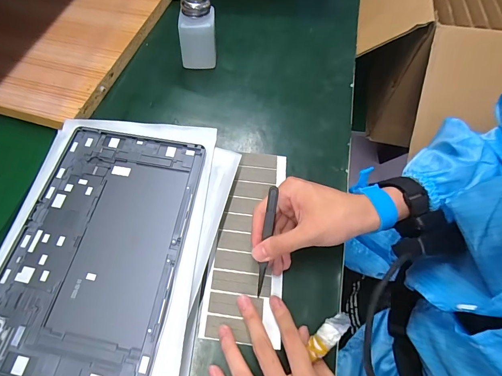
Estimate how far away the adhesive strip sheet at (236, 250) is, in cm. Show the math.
Edge pixels: (259, 153), (238, 343)
Actual size ≈ 22.1 cm
Size in the image = √((259 - 238)² + (343 - 153)²) = 191 px
Focal length ≈ 320 px
Distance = focal length × actual size / size in the image = 320 × 22.1 / 191 = 37.0 cm
